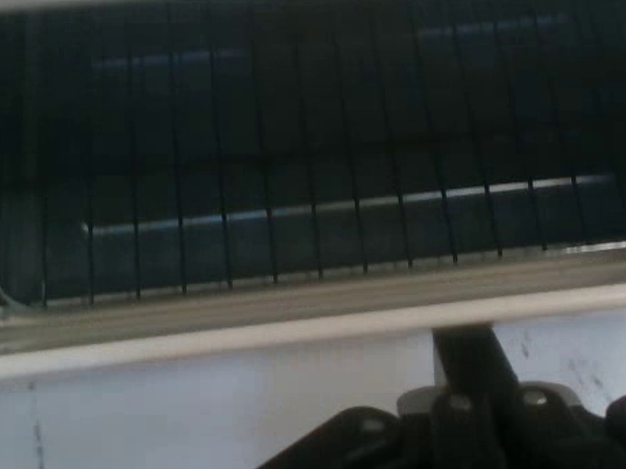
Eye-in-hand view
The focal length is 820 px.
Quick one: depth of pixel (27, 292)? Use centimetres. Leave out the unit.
42.8
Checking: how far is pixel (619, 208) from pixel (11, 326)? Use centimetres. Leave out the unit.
32.4
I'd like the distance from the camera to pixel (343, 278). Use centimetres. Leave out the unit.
43.0
